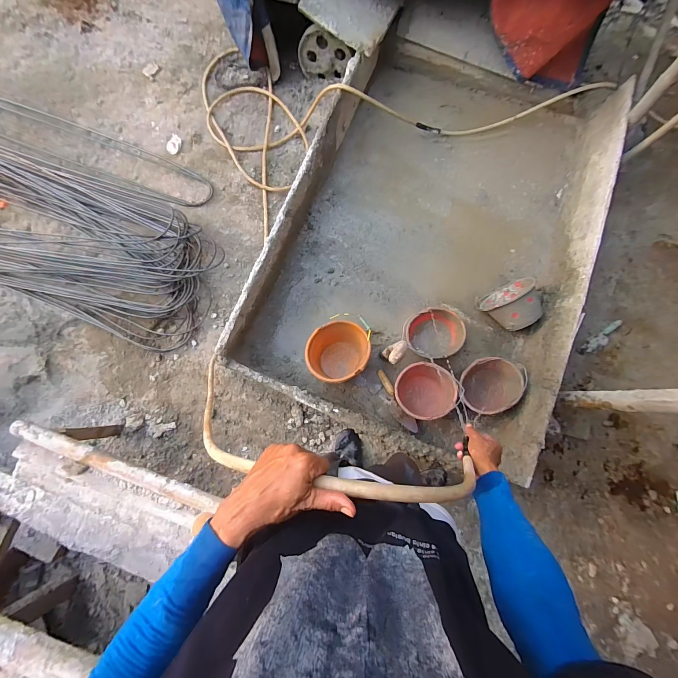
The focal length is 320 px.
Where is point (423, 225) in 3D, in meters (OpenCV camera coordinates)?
(0.444, -0.594, 1.666)

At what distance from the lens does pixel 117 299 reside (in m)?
1.637

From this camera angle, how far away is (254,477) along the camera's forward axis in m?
0.383

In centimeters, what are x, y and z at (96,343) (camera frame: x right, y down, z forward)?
(-122.5, 2.3, 160.3)

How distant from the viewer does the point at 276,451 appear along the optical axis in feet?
1.325

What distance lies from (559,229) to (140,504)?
211.9 cm

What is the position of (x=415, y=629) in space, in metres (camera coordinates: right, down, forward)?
(0.063, 0.239, 0.262)

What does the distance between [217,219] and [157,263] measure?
384mm

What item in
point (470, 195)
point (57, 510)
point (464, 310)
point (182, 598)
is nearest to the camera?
point (182, 598)

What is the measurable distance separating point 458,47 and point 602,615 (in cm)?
279.7

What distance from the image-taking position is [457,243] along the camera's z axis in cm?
164.5

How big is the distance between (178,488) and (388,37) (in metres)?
2.340

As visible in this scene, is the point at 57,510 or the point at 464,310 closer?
the point at 57,510

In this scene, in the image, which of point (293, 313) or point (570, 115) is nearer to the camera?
point (293, 313)

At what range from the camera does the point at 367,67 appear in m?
1.695

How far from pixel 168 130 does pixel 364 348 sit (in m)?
1.772

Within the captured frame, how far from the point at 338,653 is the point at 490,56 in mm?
2443

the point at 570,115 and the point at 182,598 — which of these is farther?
the point at 570,115

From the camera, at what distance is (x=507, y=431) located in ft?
4.178

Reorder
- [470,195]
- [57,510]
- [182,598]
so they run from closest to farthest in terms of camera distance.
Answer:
1. [182,598]
2. [57,510]
3. [470,195]

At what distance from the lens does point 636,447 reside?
1448 mm

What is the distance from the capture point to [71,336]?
1.604 m

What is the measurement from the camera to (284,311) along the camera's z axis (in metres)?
1.554
